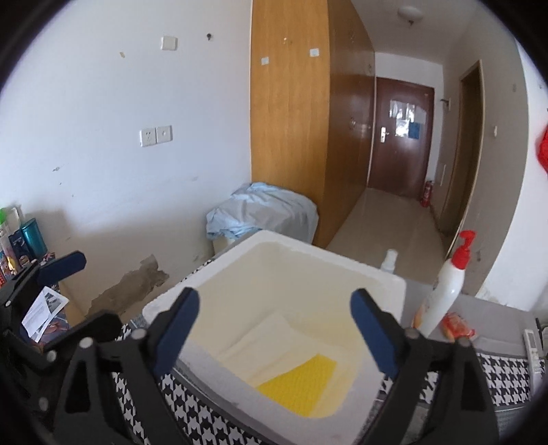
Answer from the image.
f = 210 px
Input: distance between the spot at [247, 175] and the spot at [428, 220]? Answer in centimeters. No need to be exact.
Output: 251 centimetres.
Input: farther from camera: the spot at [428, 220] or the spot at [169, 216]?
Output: The spot at [428, 220].
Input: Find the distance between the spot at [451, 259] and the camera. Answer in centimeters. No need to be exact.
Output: 21 centimetres.
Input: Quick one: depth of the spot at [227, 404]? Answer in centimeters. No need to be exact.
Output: 9 centimetres.
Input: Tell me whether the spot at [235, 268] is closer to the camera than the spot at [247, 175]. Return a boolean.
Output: True
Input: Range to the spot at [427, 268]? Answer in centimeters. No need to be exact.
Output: 150 centimetres.
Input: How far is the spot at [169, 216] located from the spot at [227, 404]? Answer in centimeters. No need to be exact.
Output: 112 centimetres.
